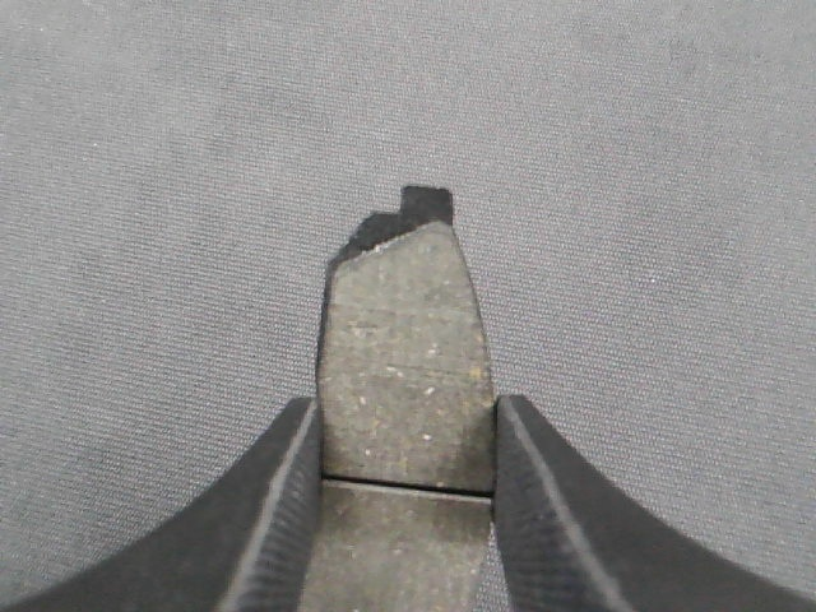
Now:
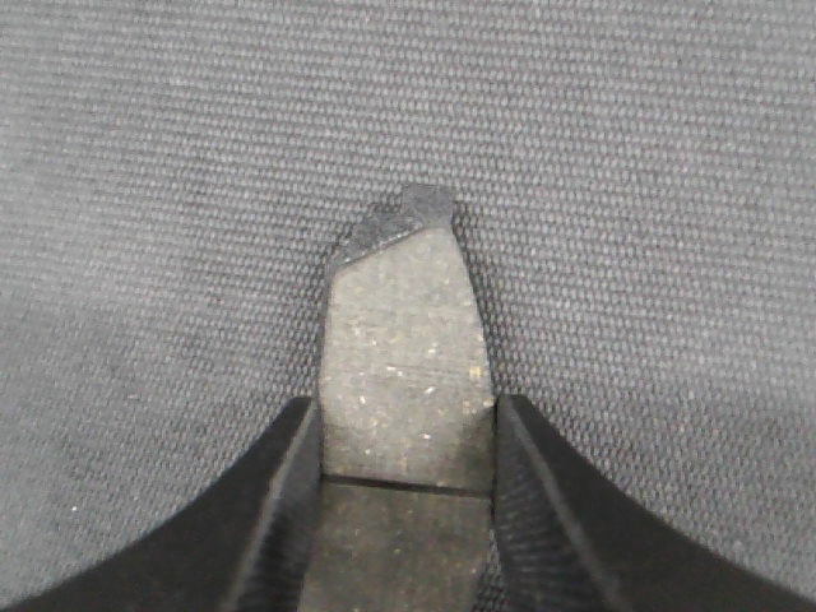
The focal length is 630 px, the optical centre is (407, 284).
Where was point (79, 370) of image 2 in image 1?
[127, 163]
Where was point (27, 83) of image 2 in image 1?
[133, 42]
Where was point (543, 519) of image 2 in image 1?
on the gripper
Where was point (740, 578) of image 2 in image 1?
on the gripper
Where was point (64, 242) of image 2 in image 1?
[134, 106]
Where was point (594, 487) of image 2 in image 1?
on the gripper
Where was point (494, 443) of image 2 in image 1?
on the gripper
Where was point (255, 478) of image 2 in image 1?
on the gripper
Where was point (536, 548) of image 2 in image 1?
on the gripper
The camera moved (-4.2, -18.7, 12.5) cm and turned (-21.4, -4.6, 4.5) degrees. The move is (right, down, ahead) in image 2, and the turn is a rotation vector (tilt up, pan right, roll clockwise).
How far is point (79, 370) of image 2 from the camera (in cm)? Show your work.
In image 1: (127, 163)
Lens distortion: small
Corrected for the turn = (127, 163) rotated by (21.4, 4.6, -4.5) degrees = (130, -79)
Disparity in y = -79 - 370 = -449 px
Pixels from centre = -79 - 284 = -363 px
Depth = (focal length × move down - pixels from centre × move ahead) / disparity = (630 × (-18.7) - (-363) × 12.5) / (-449) = (-11781 - (-4537.5)) / (-449) = -7243.5 / (-449) = 16.1 cm
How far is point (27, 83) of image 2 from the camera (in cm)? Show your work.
In image 1: (133, 42)
Lens distortion: small
Corrected for the turn = (133, 42) rotated by (21.4, 4.6, -4.5) degrees = (101, -245)
Disparity in y = -245 - 83 = -328 px
Pixels from centre = -245 - 284 = -529 px
Depth = (focal length × move down - pixels from centre × move ahead) / disparity = (630 × (-18.7) - (-529) × 12.5) / (-328) = (-11781 - (-6612.5)) / (-328) = -5168.5 / (-328) = 15.8 cm
